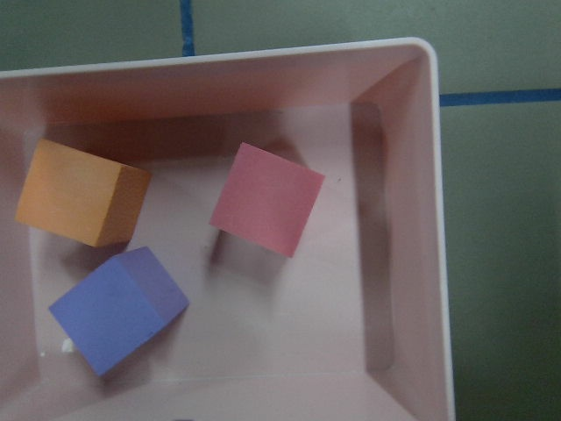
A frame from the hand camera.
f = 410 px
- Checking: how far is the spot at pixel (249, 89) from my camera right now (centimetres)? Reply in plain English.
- The camera sees the spot at pixel (249, 89) at a depth of 29.1 cm.
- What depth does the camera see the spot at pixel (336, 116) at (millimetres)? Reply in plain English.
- The spot at pixel (336, 116) is at a depth of 336 mm.
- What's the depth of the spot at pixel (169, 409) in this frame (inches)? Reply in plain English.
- The depth of the spot at pixel (169, 409) is 12.0 in.
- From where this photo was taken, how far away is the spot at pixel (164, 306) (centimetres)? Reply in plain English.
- The distance from the camera to the spot at pixel (164, 306) is 30.1 cm.
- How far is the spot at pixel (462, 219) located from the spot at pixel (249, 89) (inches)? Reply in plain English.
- distance from the spot at pixel (462, 219) to the spot at pixel (249, 89) is roughly 7.9 in
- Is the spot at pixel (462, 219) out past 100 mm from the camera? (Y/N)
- Y.
